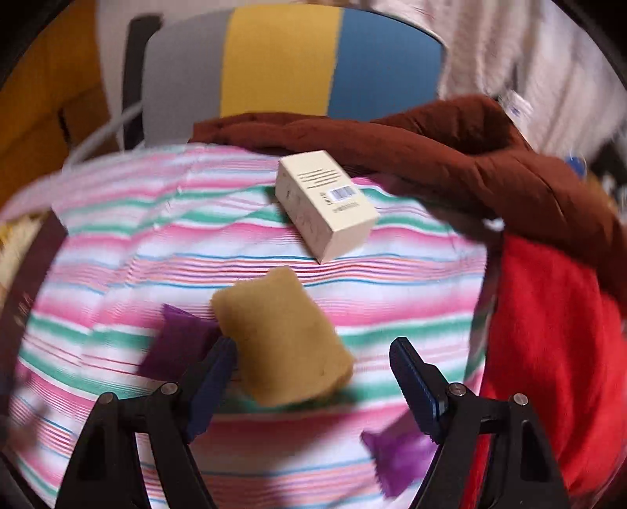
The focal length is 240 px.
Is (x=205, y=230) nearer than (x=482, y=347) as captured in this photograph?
No

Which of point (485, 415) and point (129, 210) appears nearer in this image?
point (485, 415)

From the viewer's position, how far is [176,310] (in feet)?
0.56

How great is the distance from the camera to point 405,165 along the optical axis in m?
0.24

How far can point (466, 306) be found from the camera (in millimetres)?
208

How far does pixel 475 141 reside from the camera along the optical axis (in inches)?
10.81

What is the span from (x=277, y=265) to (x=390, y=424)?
0.16 meters

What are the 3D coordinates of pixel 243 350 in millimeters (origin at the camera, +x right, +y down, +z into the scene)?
(-40, 45, 133)

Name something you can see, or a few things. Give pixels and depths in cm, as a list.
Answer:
- tan sponge [279,341]: 13.5 cm

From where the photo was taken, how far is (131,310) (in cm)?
16.1

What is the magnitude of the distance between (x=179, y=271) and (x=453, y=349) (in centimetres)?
25.5

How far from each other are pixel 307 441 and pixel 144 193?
1.099ft

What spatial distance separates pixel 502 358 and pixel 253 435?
0.678 feet

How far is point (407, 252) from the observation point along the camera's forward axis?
24.0cm

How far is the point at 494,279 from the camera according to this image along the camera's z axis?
0.725 ft

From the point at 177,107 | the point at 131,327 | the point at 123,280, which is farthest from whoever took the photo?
the point at 177,107

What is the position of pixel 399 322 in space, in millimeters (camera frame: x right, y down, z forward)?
(74, 41, 193)

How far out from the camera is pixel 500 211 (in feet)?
0.70
